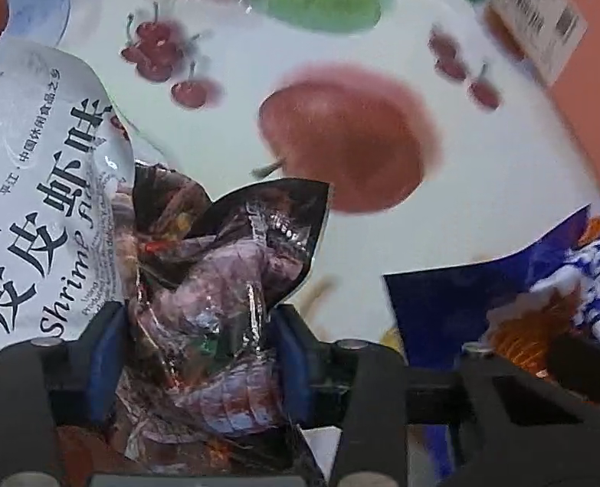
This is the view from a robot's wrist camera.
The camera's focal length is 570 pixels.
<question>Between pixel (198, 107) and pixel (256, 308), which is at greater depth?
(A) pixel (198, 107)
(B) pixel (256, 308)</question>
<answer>A</answer>
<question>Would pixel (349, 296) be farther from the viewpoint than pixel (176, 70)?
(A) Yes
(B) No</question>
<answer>B</answer>
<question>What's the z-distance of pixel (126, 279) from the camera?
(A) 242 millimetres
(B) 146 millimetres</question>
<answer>B</answer>
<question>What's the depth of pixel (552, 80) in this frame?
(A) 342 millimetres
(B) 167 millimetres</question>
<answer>A</answer>
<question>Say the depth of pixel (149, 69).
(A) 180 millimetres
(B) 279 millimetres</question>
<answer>B</answer>
